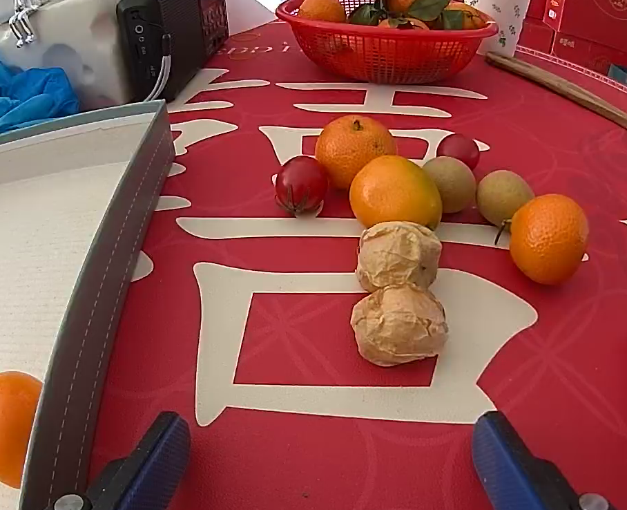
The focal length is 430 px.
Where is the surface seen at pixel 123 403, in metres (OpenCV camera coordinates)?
(-0.064, 0.048, 0.126)

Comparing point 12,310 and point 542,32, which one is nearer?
point 12,310

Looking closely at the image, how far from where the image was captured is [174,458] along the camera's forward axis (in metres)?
0.10

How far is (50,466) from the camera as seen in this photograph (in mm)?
86

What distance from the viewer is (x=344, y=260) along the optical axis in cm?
16.6

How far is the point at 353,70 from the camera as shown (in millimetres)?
279

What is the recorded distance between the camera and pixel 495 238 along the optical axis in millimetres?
173

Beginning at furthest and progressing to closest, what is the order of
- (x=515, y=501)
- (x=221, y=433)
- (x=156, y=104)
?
(x=156, y=104) > (x=221, y=433) > (x=515, y=501)

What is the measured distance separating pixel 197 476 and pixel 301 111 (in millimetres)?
218

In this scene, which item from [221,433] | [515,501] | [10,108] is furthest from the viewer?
[10,108]

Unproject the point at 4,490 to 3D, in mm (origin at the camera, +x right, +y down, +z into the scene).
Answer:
(-106, 74, 98)

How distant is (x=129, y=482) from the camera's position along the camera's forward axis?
74 millimetres

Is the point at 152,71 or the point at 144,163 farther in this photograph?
the point at 152,71

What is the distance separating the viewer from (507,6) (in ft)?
1.01

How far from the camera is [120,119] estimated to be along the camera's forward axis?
20.9cm

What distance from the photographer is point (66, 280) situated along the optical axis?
0.16 metres

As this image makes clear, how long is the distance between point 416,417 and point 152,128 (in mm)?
167

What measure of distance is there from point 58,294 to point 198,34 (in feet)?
0.81

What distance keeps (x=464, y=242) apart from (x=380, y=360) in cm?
7.4

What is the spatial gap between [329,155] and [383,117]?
0.09 m

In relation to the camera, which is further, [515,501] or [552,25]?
[552,25]

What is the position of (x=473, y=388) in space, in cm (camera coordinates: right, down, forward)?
(5.1, 4.2, 12.5)

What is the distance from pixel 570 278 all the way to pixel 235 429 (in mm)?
145
